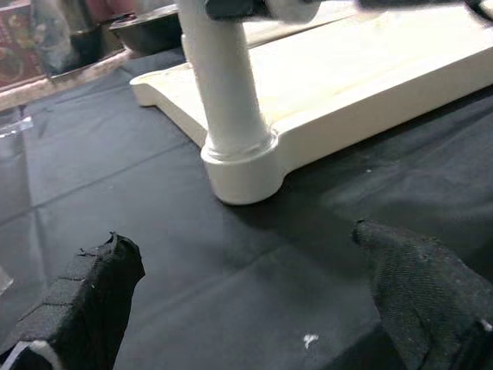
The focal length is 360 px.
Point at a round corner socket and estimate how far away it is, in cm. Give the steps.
Pixel: (244, 181)
Opposite edges: (208, 176), (283, 171)
Apparent span = √((283 − 208)² + (176 − 171)²) = 75 px
Actual span ≈ 4.9 cm
Depth = focal length × actual span ÷ apparent span = 360 × 4.9 ÷ 75 = 23.5 cm
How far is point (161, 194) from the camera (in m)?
0.28
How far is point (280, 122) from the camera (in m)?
0.24
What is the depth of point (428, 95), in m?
0.27
